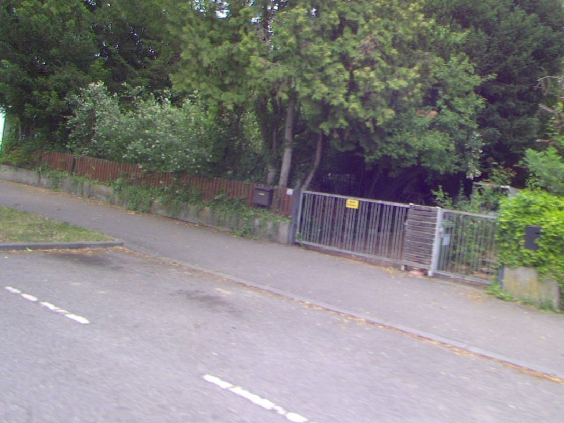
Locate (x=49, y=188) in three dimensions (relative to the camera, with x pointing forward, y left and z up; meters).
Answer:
(15.91, 6.50, 0.67)

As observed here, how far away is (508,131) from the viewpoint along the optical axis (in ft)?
47.7

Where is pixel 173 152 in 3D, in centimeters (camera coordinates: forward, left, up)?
(1332, 262, 143)

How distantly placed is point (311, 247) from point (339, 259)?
4.14 feet

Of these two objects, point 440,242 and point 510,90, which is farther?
point 510,90

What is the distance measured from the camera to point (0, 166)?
17.6 meters

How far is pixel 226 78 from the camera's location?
960 cm

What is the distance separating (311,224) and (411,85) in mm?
3861

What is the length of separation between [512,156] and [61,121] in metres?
14.1

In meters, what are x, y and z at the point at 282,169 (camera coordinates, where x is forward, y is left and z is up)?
(12.14, -0.04, 0.94)

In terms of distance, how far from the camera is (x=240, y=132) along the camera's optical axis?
1203 centimetres

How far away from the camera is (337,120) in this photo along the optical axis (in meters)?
9.26

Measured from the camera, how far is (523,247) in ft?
24.0

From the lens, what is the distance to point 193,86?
9.42m

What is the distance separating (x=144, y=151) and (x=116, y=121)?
2092mm

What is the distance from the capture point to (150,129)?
13485 millimetres

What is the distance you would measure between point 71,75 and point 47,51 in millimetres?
962

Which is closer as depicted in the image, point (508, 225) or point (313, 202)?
point (508, 225)

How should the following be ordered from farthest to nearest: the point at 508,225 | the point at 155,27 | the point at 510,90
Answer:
the point at 510,90
the point at 155,27
the point at 508,225

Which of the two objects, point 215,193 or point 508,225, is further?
point 215,193

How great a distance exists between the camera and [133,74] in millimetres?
18148

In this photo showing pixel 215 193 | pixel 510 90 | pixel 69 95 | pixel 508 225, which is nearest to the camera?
pixel 508 225

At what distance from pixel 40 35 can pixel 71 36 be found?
2.37ft
